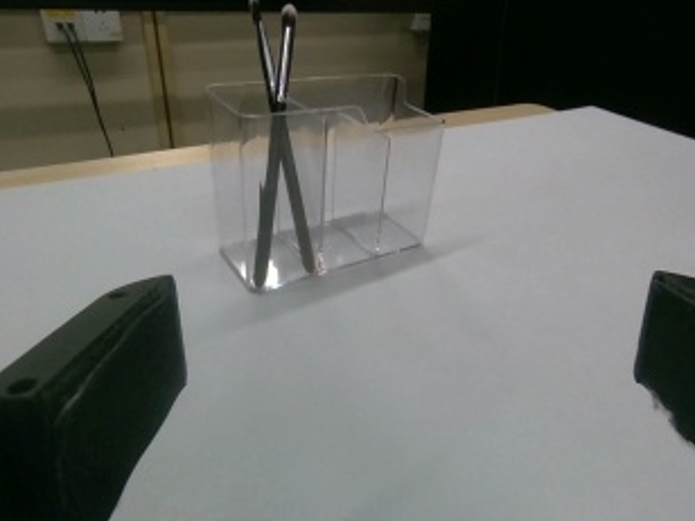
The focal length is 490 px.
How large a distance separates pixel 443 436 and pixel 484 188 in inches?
10.65

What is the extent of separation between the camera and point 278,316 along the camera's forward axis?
0.858 ft

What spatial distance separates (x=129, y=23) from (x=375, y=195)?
1275 millimetres

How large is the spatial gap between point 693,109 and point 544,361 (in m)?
1.05

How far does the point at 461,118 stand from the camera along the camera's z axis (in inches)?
26.19

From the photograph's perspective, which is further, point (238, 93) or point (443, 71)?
point (443, 71)

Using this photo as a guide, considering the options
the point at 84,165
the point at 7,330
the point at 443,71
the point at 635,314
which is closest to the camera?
the point at 7,330

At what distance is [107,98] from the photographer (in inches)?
51.88

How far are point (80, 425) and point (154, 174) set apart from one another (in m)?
0.37

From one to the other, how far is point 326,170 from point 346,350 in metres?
0.09

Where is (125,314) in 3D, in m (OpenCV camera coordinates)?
(-0.034, 0.008, 0.075)

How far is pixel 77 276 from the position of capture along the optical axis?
0.924 ft

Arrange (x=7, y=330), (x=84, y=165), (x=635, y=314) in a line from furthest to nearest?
1. (x=84, y=165)
2. (x=635, y=314)
3. (x=7, y=330)

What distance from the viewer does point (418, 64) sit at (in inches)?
73.64

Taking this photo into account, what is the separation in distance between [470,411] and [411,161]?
146 millimetres

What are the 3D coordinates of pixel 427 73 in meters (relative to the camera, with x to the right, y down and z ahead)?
(0.238, -0.556, 1.444)

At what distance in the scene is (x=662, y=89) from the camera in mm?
1048

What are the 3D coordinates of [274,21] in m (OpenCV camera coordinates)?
(-0.220, -0.720, 1.476)

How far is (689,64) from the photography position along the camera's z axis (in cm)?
98.6

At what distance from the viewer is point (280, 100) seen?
0.27 meters

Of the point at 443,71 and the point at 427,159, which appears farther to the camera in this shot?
the point at 443,71

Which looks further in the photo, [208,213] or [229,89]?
[208,213]

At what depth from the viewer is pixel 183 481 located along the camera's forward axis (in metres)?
0.18
